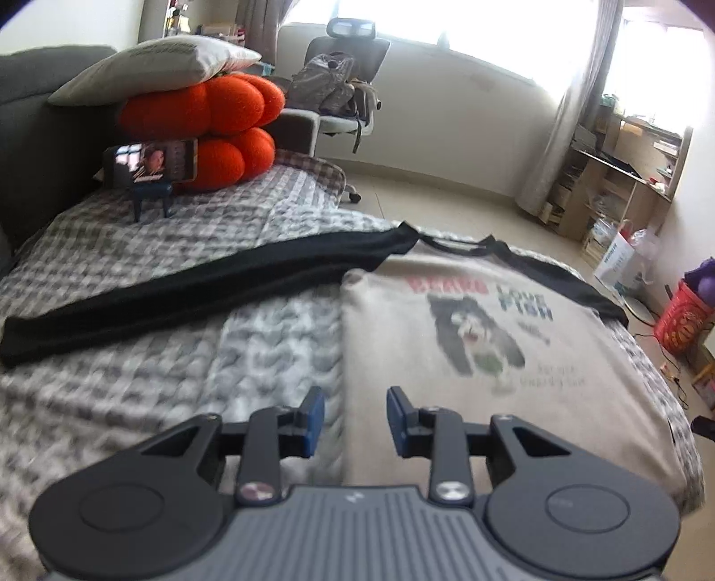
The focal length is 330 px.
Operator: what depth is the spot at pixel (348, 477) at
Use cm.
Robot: That's 18.8 cm.
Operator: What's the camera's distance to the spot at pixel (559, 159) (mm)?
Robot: Roughly 1930 mm.
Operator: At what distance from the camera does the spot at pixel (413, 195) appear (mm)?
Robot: Roughly 2063 mm.
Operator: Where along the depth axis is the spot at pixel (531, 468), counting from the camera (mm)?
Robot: It's about 61 mm away.
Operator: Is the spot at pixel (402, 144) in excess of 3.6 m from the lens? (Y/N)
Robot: N
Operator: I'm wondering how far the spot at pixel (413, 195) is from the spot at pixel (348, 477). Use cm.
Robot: ~210.9 cm
